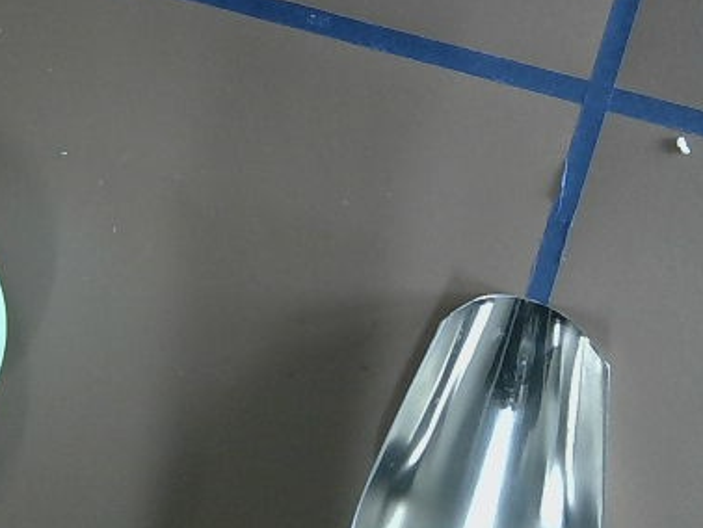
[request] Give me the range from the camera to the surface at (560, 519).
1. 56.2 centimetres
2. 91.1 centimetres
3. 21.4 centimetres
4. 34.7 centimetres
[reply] 4. 34.7 centimetres
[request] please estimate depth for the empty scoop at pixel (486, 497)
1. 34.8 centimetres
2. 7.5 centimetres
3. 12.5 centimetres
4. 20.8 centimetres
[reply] 1. 34.8 centimetres
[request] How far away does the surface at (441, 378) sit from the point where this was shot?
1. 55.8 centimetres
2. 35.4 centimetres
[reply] 2. 35.4 centimetres
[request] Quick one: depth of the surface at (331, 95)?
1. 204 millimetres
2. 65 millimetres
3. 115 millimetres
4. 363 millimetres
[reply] 4. 363 millimetres
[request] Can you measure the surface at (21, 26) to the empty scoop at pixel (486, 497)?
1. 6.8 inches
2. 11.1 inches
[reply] 2. 11.1 inches
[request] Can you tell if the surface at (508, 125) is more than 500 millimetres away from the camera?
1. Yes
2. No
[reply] 2. No
